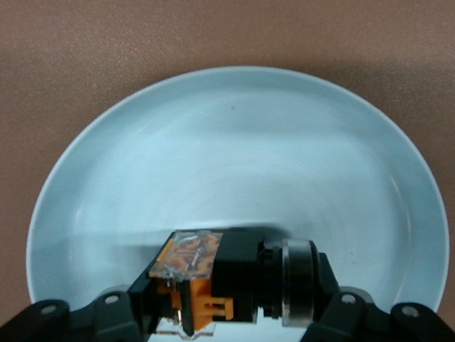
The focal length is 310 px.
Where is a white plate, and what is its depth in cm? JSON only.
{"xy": [273, 149], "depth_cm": 13.8}
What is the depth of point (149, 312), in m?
0.12
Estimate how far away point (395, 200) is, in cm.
14.5
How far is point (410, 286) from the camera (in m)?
0.15
